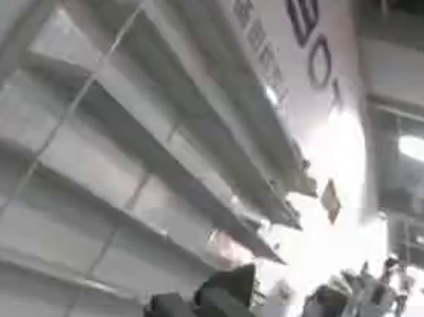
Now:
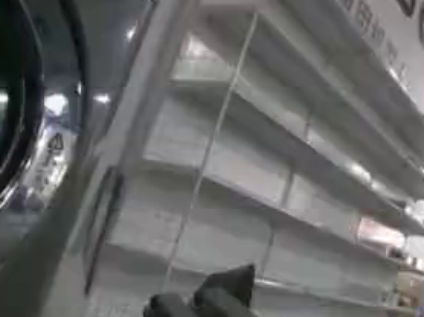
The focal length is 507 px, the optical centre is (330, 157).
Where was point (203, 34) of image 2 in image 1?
[76, 11]
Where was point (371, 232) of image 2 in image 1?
[219, 248]
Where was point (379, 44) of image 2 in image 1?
[266, 66]
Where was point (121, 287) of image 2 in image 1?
out of view
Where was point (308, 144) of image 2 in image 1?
[170, 149]
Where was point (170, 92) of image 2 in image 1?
[22, 62]
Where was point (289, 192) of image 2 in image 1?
[138, 194]
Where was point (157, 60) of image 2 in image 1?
[15, 25]
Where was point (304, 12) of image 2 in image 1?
[193, 18]
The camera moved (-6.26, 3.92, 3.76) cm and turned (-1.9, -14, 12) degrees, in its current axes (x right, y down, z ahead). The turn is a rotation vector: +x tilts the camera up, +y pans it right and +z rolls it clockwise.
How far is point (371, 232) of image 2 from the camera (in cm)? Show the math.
In image 1: (219, 248)
Lens distortion: small
Without the rotation = (219, 248) rotated by (1.9, 14, -12) degrees = (363, 237)
Disparity in x = 363 - 371 = -8 px, too small to triangulate
Depth ≈ 370.6 cm
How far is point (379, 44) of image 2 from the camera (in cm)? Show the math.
In image 1: (266, 66)
Lens distortion: small
Without the rotation = (266, 66) rotated by (1.9, 14, -12) degrees = (370, 51)
Disparity in x = 370 - 379 = -9 px, too small to triangulate
Depth ≈ 335.5 cm
